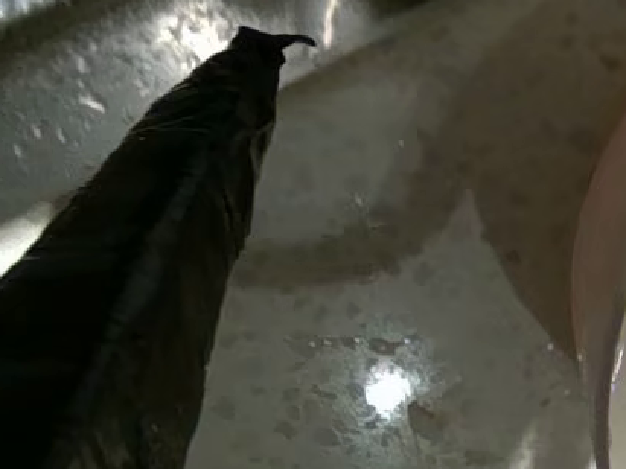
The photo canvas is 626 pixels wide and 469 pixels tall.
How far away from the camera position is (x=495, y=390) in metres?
0.160

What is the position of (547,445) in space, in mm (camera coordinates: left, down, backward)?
(-40, 36, -166)

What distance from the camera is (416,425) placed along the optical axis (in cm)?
16.0

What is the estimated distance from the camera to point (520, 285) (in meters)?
0.154

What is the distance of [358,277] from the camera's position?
0.488ft

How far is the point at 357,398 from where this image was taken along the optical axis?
0.512 feet

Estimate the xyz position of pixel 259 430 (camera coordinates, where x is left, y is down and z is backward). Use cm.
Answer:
(0.7, 2.9, -15.5)

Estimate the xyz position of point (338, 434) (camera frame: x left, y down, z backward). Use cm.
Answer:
(-0.5, 3.1, -15.8)

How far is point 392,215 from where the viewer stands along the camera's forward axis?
5.77 inches

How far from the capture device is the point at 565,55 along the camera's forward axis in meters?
0.143

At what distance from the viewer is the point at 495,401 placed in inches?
6.32

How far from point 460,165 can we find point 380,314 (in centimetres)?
2.6

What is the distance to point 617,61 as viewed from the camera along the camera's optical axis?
0.473ft
